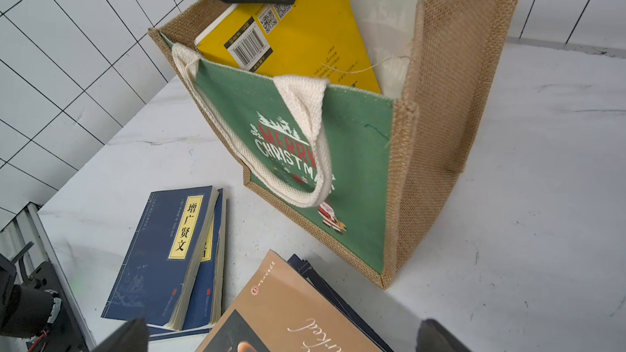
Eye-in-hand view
For it to be horizontally centred in the picture, the navy book at (154, 285) would have to travel to the right.
Centring the yellow title label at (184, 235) horizontally in the photo means moving it to the right.
To align with the gripper, the canvas bag at (353, 159) must be shifted in the image frame to the left.
the canvas bag at (353, 159) is the destination; in depth from the camera, the navy book at (154, 285) goes closer
The navy book at (154, 285), as compared with the yellow book at (301, 39), is found further to the left in the image.
The vertical direction in the image that takes the gripper away from the yellow book at (301, 39) is down.
versus the canvas bag at (353, 159), the yellow title label in camera depth: farther
